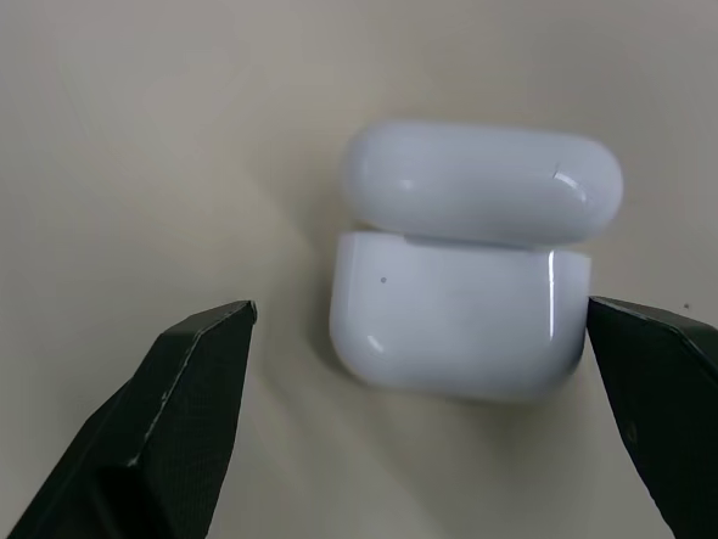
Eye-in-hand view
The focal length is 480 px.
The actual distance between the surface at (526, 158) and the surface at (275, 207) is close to 62 millimetres.
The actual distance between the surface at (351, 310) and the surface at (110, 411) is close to 46 millimetres.
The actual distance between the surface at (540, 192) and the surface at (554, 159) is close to 6 millimetres.
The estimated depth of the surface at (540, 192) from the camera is 86 millimetres.
